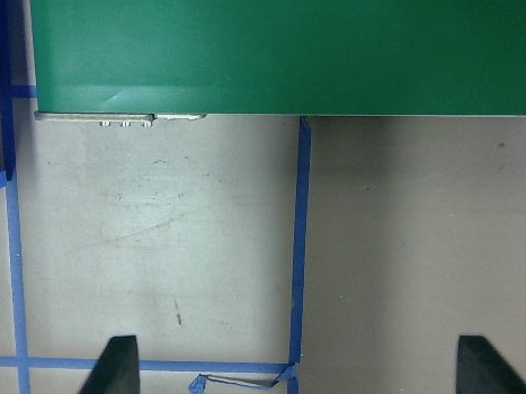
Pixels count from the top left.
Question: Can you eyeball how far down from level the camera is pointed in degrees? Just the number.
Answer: 75

